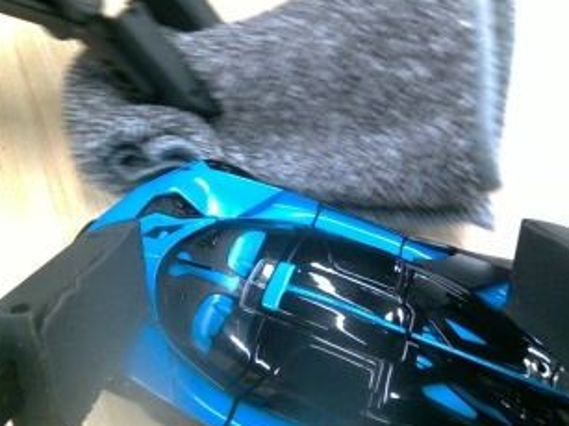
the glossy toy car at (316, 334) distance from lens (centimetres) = 8.8
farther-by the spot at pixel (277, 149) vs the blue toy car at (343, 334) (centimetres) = 4.1
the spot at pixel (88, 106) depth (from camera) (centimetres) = 13.0
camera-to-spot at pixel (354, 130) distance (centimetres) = 12.0
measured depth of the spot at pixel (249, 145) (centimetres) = 13.1
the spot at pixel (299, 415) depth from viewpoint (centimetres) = 8.4
